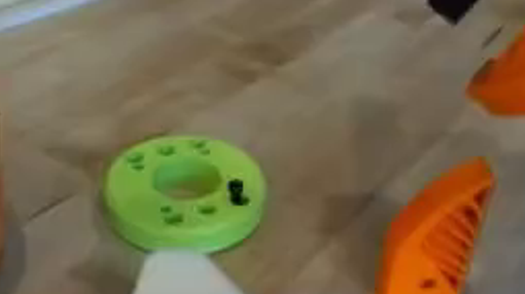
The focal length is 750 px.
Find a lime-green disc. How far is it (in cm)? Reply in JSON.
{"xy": [184, 181], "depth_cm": 43.3}
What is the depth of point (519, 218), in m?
0.458
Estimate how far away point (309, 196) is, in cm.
45.1
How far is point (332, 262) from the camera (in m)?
0.409
